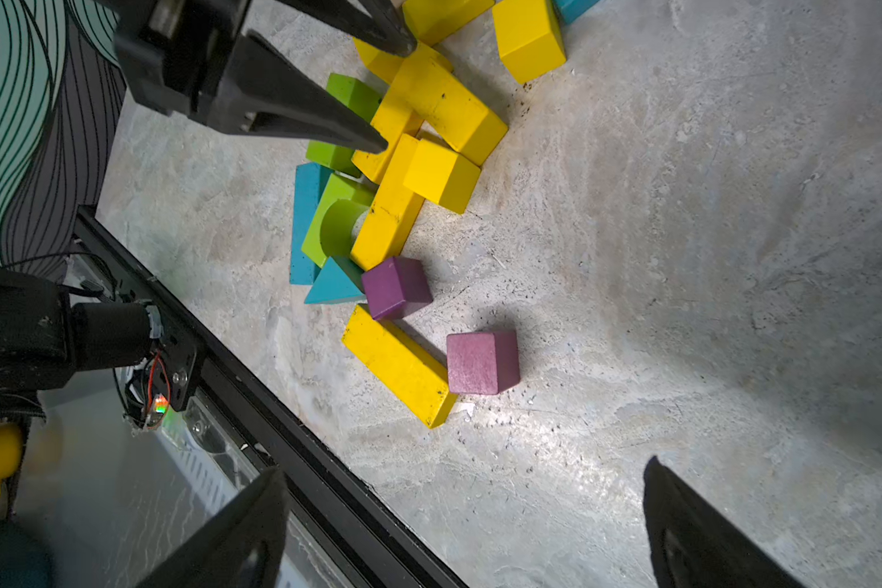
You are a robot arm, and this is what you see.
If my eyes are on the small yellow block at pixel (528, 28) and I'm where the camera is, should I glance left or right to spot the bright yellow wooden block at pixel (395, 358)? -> left
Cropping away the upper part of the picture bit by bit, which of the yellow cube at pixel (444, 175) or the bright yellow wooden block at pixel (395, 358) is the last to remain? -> the bright yellow wooden block
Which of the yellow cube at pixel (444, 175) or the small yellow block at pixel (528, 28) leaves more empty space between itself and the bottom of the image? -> the small yellow block
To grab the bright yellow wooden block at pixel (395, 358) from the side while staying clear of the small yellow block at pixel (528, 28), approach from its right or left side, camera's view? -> left
